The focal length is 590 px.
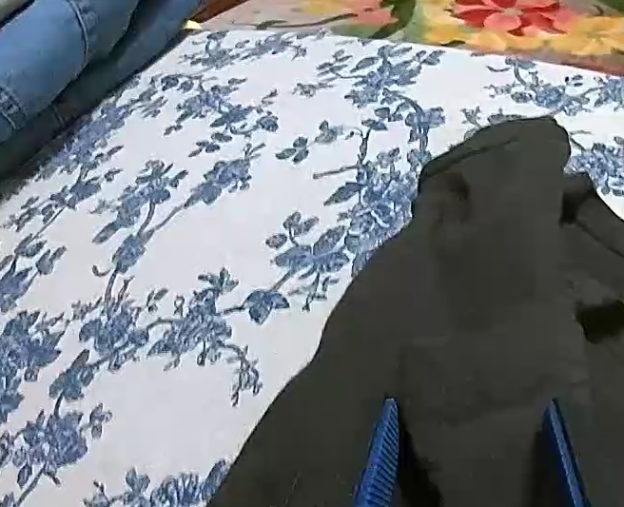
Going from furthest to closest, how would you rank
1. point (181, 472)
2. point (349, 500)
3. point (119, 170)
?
1. point (119, 170)
2. point (181, 472)
3. point (349, 500)

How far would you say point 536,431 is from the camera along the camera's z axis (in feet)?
0.392

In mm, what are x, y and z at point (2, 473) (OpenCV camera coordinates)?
(-125, 80, 197)

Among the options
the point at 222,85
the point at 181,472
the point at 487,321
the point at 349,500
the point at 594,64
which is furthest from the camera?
the point at 594,64

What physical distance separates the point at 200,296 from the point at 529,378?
0.141m

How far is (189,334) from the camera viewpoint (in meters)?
0.221

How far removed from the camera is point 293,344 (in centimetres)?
20.6

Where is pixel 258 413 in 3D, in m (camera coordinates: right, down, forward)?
(-0.019, 0.052, 0.191)

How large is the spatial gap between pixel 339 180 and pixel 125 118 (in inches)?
6.69

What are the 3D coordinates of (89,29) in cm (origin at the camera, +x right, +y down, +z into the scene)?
(-14.2, -13.2, 32.8)

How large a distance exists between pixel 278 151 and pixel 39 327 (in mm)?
141

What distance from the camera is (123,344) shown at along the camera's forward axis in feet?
0.741

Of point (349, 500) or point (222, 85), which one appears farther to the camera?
point (222, 85)

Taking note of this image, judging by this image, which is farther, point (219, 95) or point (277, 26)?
point (277, 26)

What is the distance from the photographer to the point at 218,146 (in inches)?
11.97

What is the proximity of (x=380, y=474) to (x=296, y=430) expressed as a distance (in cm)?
5.3

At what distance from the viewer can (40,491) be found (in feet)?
0.617

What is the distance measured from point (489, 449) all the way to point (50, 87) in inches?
12.21

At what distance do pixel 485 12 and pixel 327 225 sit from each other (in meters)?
0.892

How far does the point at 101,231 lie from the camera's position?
280mm

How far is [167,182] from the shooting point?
0.293 m

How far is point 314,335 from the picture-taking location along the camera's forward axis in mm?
208

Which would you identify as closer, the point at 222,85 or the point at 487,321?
the point at 487,321
